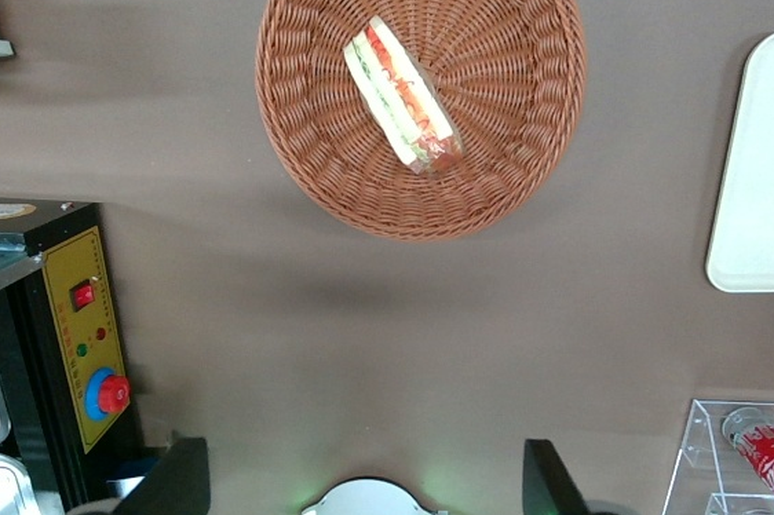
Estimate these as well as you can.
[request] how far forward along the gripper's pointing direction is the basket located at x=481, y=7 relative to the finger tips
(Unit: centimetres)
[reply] 36.6 centimeters
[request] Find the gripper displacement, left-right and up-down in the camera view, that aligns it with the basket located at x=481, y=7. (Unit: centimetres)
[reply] right 7.9 centimeters, then up 24.0 centimeters
